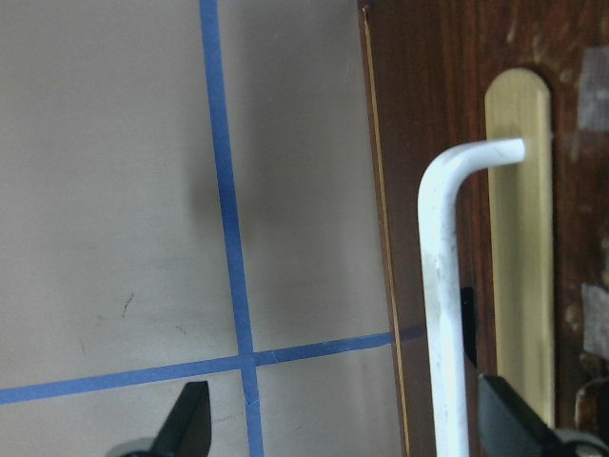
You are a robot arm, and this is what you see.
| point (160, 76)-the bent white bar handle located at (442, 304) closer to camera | The bent white bar handle located at (442, 304) |
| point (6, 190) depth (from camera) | 27 cm |
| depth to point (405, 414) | 34 cm |
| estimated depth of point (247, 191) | 29 cm |
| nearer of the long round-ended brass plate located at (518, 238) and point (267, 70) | The long round-ended brass plate located at (518, 238) |
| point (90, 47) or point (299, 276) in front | Point (90, 47) |
